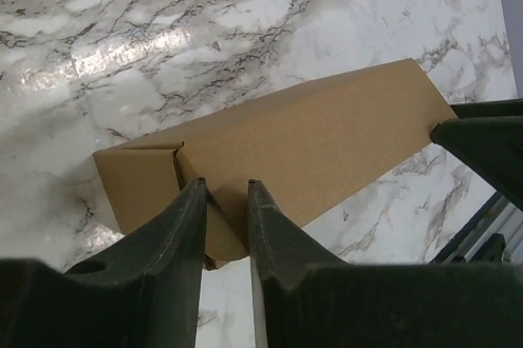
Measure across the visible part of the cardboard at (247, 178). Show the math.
Physical size ≈ 20.6 cm
Edges: (118, 222), (451, 111)
Apparent size = sqrt((451 - 118)^2 + (222 - 111)^2) = 351 px
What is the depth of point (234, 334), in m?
0.282
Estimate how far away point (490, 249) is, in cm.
51.2
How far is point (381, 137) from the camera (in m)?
0.208
